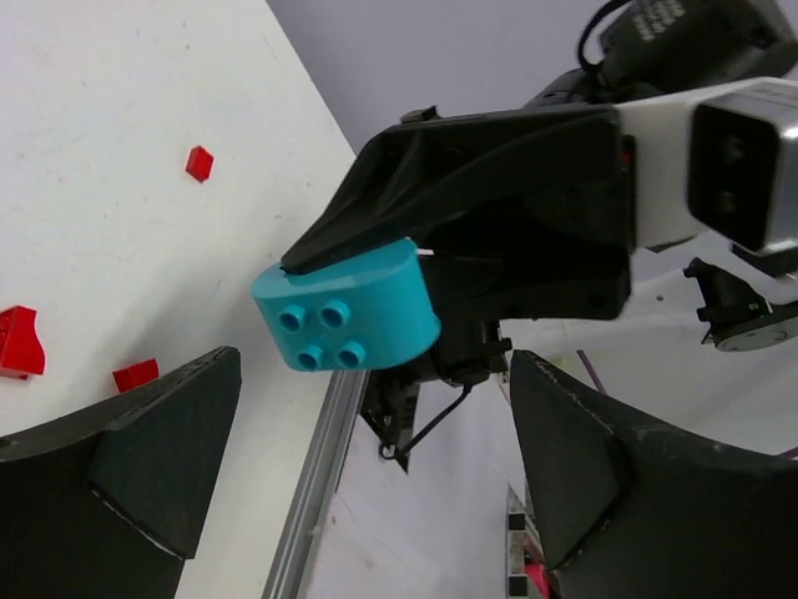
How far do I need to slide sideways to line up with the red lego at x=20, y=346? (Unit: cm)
left 17.5

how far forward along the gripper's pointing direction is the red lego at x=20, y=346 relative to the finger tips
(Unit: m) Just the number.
0.051

